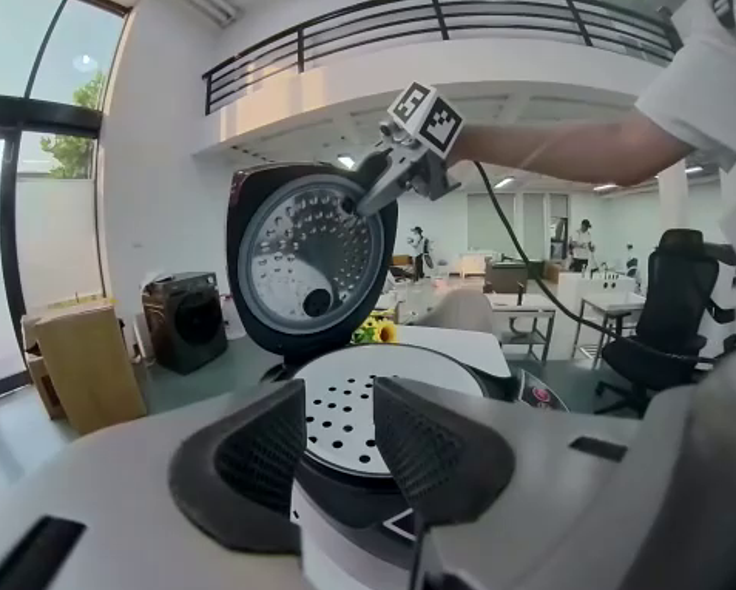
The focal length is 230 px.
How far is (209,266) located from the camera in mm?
2742

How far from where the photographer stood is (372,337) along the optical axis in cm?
59.7

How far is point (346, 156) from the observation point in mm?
3044

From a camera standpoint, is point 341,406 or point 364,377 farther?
point 364,377

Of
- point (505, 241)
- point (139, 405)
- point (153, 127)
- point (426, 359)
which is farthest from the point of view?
point (505, 241)

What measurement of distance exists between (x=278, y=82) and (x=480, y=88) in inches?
77.00

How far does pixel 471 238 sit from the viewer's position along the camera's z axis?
5.609 m

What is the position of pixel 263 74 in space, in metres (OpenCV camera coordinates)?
(-1.184, -2.605, 1.872)

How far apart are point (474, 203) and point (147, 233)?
20.843 ft

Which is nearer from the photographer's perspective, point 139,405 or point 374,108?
point 139,405

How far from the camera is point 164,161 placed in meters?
1.827

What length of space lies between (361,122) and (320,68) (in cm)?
100.1

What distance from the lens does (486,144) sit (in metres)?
0.281

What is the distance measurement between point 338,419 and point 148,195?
3.041 meters

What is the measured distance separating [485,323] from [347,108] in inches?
85.14

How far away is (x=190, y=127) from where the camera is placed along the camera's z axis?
2022 mm

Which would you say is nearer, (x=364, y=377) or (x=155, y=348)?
(x=364, y=377)

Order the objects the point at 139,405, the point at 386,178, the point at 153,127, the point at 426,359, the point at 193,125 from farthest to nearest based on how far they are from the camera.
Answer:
the point at 193,125 > the point at 153,127 > the point at 139,405 > the point at 426,359 > the point at 386,178

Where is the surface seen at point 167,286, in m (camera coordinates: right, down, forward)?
(-1.606, -0.029, 1.484)

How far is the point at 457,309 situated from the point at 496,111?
2.645 m

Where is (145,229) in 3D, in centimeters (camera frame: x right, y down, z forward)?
(-240.0, -66.0, 180.2)

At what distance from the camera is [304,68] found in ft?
5.799

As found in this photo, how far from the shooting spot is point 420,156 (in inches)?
10.32
